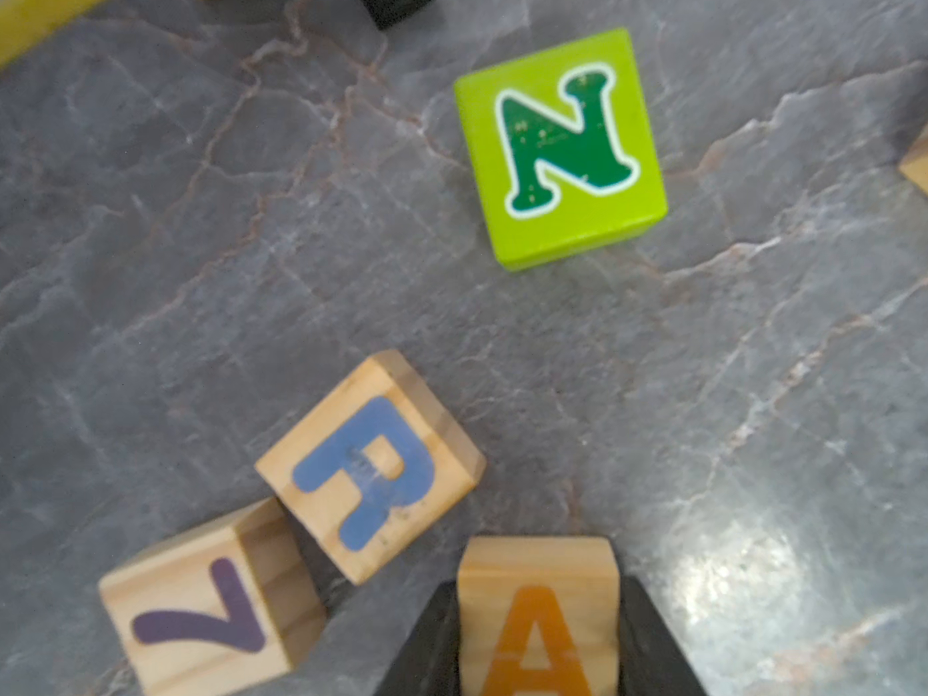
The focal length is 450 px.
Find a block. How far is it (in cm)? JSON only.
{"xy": [555, 126], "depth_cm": 7.1}
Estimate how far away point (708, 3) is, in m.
0.085
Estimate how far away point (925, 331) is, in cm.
8.9
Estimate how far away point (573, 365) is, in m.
0.092
